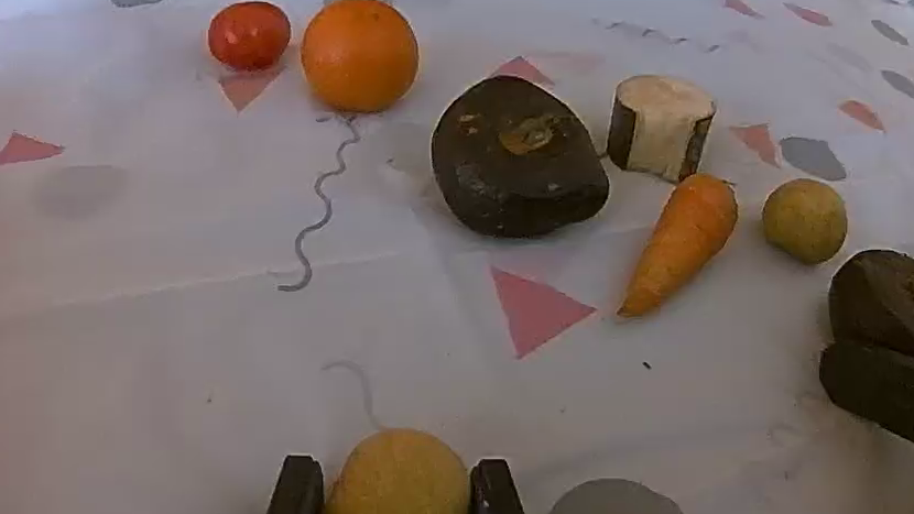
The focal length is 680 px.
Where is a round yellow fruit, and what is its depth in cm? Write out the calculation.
Pixel: (394, 511)
Edges: (324, 511), (467, 511)
Apparent size = 467 - 324 = 143 px
Actual size ≈ 2.3 cm
Depth = focal length · actual size / apparent size = 680 · 2.3 / 143 = 10.9 cm
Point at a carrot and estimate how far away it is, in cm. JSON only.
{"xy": [682, 241], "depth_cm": 16.1}
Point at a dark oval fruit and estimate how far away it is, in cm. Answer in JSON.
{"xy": [514, 170], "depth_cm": 16.6}
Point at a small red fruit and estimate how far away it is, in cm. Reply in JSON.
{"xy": [248, 35], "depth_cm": 22.3}
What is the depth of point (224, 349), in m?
0.144
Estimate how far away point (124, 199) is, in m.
0.178
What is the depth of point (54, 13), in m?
0.255
